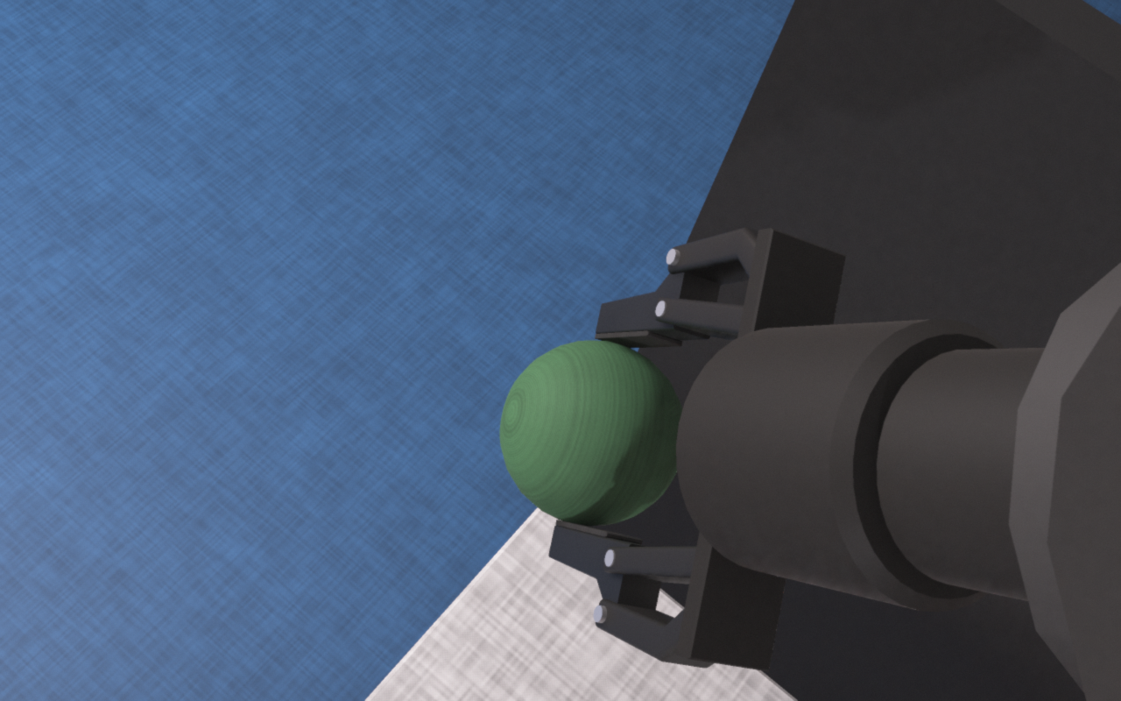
I wonder if the surface at (284,555) is further away from the camera than the ball near (591,433).
Options: Yes | No
Yes

I wonder if the surface at (182,640) is further away from the camera than the surface at (1000,473).
Options: No | Yes
Yes

I wonder if the surface at (439,371) is further away from the camera than the surface at (795,593).
Options: No | Yes
Yes

